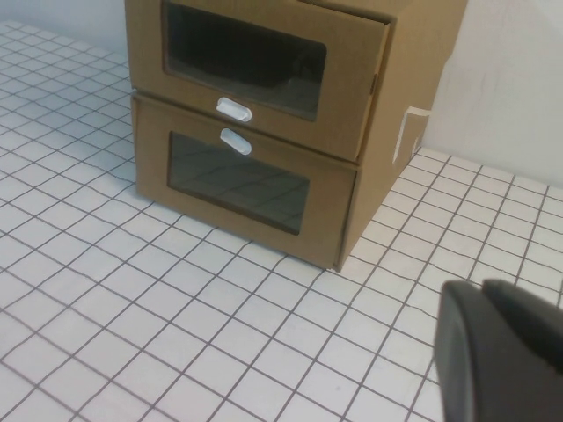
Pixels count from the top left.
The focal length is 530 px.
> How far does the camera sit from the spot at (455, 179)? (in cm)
Roughly 77.9 centimeters
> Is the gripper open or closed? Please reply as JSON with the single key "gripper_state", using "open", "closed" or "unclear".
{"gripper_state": "unclear"}
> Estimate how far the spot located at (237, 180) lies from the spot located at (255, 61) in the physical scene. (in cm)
Roughly 14.4 centimeters
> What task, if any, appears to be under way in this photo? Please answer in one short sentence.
No definite task can be identified, although the camera may be viewing the brown cabinet before an interaction with it.
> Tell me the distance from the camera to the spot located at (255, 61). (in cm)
Roughly 50.9 centimeters
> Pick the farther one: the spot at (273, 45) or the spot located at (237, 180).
The spot located at (237, 180)
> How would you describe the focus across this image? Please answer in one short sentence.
Most of the scene is reasonably sharp, while the dark shape at the lower right is blurred.
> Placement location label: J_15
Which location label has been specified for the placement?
J_15
